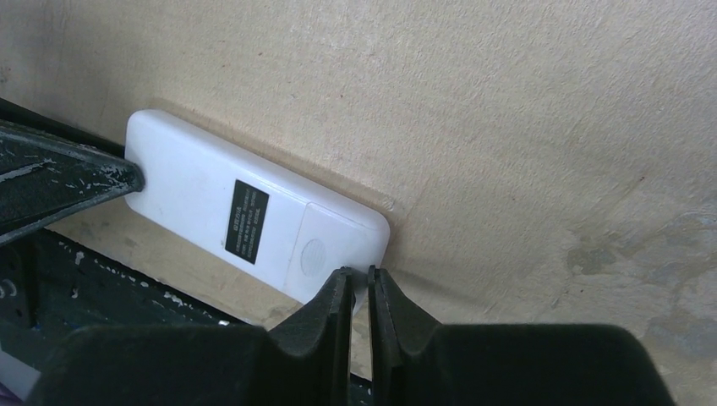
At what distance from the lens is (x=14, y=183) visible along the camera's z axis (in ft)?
0.484

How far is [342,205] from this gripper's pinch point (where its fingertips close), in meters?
0.028

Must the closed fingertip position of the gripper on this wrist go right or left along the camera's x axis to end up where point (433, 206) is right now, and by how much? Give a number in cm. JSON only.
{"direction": "right", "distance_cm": 3.0}

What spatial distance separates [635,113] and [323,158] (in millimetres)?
115

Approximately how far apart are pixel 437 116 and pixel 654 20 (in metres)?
0.071

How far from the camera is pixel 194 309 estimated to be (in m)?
0.213

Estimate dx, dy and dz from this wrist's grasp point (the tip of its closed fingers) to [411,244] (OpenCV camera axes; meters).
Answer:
(0.022, -0.010, 0.011)

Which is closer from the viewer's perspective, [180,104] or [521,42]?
[521,42]

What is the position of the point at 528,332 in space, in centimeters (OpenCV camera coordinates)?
(1.5, 1.1, 3.3)

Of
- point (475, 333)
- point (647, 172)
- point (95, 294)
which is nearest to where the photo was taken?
point (475, 333)

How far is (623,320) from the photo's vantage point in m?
0.141

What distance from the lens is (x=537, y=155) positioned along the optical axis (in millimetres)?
133

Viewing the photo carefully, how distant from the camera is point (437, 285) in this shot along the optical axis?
6.35 inches

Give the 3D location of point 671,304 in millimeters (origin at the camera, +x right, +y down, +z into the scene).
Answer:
(113, 36, 133)

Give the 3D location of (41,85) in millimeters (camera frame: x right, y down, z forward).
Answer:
(-179, -68, 200)

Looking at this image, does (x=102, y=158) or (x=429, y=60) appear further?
(x=102, y=158)

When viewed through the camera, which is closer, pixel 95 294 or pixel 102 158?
pixel 102 158

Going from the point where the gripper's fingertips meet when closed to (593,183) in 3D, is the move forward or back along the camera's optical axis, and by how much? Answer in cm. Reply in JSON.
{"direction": "back", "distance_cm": 1.9}

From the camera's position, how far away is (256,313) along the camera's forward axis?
20.1 cm

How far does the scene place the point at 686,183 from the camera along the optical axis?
12.1cm

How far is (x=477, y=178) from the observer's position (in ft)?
0.466

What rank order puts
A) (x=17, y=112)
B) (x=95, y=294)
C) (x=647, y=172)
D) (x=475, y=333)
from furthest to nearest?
(x=95, y=294) → (x=17, y=112) → (x=647, y=172) → (x=475, y=333)

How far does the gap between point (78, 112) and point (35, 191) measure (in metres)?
0.067

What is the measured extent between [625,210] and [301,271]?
127 millimetres

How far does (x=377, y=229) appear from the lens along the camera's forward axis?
0.145 metres

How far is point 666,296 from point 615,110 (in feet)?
0.234

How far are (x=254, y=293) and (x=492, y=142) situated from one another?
0.142 m
